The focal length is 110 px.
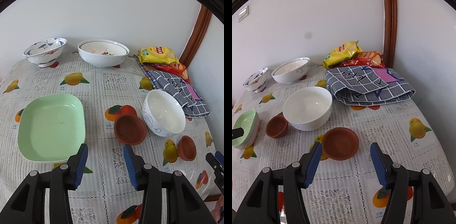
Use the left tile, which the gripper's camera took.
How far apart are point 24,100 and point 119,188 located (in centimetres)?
33.0

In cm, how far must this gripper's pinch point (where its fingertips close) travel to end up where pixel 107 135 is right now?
9.7

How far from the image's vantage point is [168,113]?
26.4cm

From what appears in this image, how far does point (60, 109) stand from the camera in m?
0.217

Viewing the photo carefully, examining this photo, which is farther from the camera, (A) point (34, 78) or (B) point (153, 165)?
(A) point (34, 78)

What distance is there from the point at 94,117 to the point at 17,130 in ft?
0.669

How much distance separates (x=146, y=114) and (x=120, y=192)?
0.550 feet

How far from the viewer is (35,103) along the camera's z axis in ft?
0.639

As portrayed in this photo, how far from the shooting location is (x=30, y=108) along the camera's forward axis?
0.186 m

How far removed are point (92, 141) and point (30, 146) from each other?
0.134m

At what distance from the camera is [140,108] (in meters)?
0.286

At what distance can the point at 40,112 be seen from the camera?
203mm

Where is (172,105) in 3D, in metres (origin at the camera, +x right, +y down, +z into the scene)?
(0.168, -0.021, 0.259)

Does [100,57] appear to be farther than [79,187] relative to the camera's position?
Yes

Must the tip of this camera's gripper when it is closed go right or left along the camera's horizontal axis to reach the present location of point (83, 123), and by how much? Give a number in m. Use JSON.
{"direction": "left", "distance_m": 0.044}

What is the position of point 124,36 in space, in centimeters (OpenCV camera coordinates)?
(6.6, -36.7, 41.9)

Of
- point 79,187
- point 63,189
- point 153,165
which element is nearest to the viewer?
point 63,189

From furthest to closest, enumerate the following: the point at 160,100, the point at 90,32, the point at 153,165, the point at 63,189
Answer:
the point at 90,32 > the point at 160,100 > the point at 153,165 > the point at 63,189

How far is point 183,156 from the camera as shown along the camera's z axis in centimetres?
19.8

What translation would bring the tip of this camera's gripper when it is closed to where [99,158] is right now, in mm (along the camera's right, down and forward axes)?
(-15, 47, 65)

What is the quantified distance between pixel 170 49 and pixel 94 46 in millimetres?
346

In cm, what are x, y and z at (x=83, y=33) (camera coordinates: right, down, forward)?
(-12.1, -36.2, 37.1)

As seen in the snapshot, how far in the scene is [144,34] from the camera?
1.358 ft

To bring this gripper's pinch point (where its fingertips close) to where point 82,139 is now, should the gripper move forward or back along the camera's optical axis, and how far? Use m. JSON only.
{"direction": "forward", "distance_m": 0.047}

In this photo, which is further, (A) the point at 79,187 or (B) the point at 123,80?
(B) the point at 123,80

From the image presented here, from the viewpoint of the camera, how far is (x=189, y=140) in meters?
0.229

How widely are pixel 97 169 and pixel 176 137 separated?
0.753 feet
